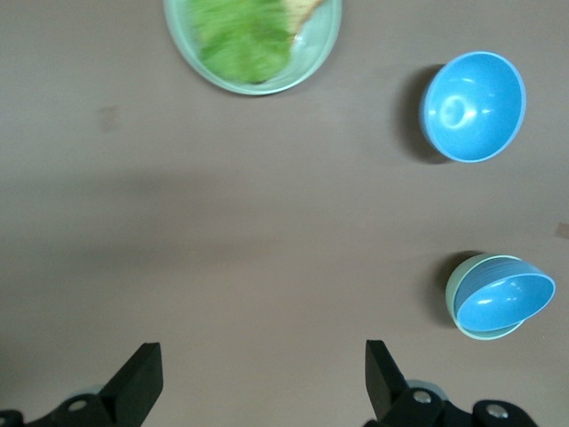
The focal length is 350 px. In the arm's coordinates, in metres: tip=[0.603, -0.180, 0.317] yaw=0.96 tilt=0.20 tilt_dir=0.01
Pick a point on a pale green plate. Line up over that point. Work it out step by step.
Pale green plate: pixel (324, 45)
Spot straight below the gripper: (252, 205)
Offset right in the image ≈ 0.100 m
Offset up in the image ≈ 0.202 m
Image right, in the arm's axes = (cos(yaw), sin(yaw)) = (cos(0.96), sin(0.96)) = (0.574, 0.819)
Image up, in the arm's axes = (-sin(yaw), cos(yaw)) = (-0.819, 0.574)
Move = offset right × image right + offset up × image up = 0.100 × (0.574, 0.819) + 0.202 × (-0.819, 0.574) = (-0.108, 0.198) m
New position = tip + move = (0.603, -0.180) + (-0.108, 0.198) = (0.495, 0.018) m
Length of the move = √((-0.108)² + 0.198²) = 0.226 m
Lined up before moving (within 0.02 m)? 0.226 ≥ 0.02, so no
